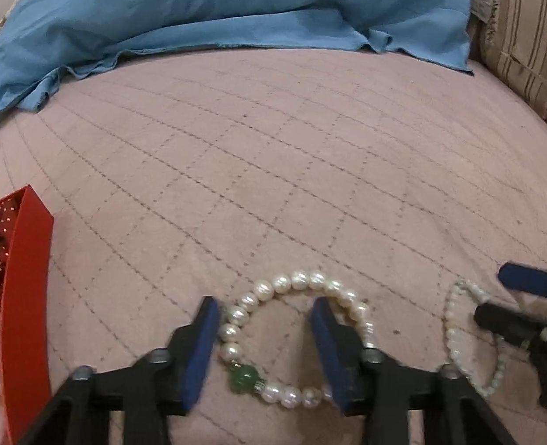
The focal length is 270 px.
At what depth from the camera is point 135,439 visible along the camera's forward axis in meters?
0.041

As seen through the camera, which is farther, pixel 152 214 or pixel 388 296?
pixel 152 214

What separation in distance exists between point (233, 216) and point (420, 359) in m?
0.128

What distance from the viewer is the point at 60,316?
0.353ft

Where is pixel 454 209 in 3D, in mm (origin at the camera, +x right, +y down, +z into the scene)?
(132, -11, 165)

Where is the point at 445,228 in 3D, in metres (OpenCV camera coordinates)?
(0.116, 0.003, 0.154)

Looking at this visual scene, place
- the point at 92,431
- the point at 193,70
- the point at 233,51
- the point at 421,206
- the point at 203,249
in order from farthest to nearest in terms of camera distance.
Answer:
the point at 233,51, the point at 193,70, the point at 421,206, the point at 203,249, the point at 92,431

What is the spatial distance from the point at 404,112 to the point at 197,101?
0.202 m

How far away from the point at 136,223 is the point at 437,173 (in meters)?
0.220

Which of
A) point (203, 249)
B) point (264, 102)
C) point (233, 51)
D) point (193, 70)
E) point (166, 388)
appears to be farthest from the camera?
point (233, 51)

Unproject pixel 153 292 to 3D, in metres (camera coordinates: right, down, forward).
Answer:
(-0.060, 0.034, 0.122)

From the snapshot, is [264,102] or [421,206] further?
[264,102]

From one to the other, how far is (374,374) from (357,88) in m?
0.271

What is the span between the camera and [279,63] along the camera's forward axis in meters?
0.281

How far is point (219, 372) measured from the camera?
10.3cm

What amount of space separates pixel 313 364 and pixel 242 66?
11.79 inches

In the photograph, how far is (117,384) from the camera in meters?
0.060

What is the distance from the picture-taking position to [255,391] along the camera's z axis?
98 mm

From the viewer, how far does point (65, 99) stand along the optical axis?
0.834 feet

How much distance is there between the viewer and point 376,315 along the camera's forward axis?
0.397 feet

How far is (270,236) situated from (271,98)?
148mm

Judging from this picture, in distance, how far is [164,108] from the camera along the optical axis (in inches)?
8.59

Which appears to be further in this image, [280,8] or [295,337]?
[280,8]
